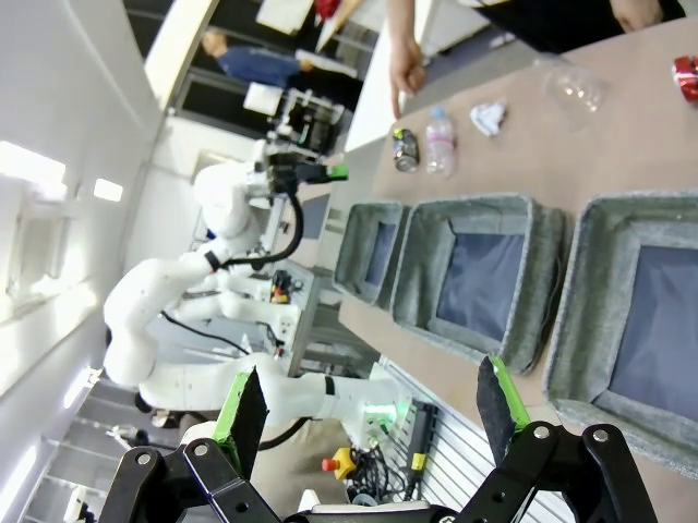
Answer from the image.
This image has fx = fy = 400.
camera range to pixel (x=213, y=251) (centimeters) = 88.6
true distance pixel (x=173, y=16) to pixel (x=213, y=251) (centimeters) = 616.9
pixel (x=55, y=122) vs pixel (x=436, y=418) nearer camera = pixel (x=436, y=418)
nearer to lens (pixel (x=651, y=179) / pixel (x=184, y=144)) = pixel (x=651, y=179)
farther target (pixel (x=235, y=226), pixel (x=173, y=16)) = pixel (x=173, y=16)
straight-line distance pixel (x=235, y=226) to pixel (x=55, y=122) (centimeters) = 245.4
